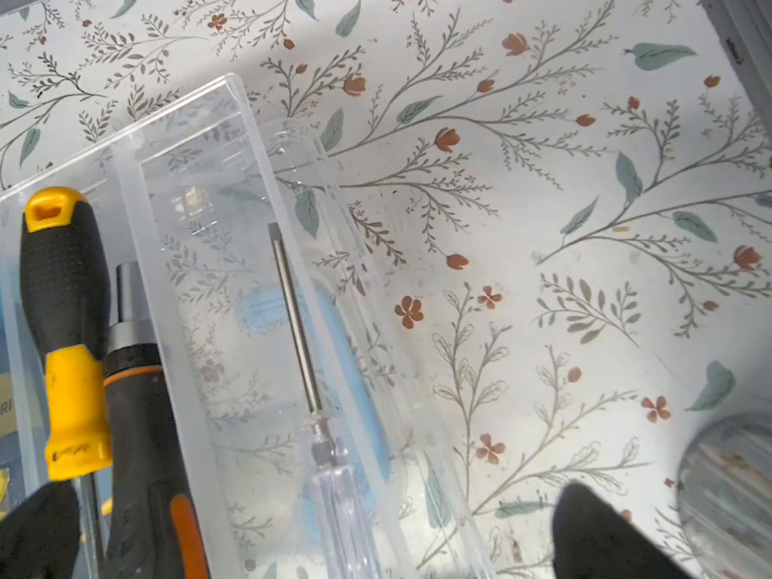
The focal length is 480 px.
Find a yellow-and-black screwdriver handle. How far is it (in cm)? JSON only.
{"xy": [64, 277], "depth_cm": 19.3}
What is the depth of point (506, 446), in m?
0.255
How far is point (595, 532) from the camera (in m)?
0.082
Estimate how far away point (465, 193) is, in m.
0.295
